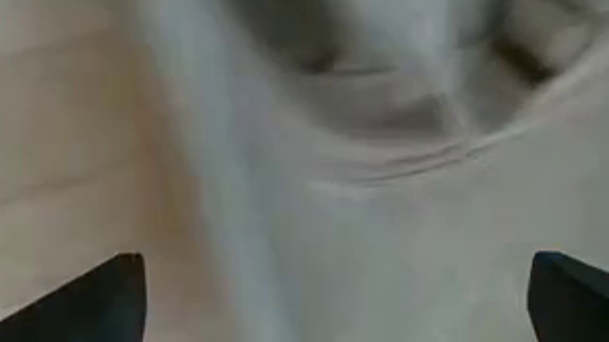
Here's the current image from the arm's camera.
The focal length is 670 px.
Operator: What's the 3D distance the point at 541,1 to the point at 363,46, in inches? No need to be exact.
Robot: Around 2 inches.
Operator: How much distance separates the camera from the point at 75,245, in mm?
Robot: Around 132 millimeters.
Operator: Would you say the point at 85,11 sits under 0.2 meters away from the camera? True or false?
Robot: True.
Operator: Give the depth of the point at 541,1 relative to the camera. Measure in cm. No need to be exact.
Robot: Around 16 centimeters.
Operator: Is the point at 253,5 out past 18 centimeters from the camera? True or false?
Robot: False.
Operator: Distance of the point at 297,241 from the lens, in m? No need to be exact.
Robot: Around 0.16 meters.
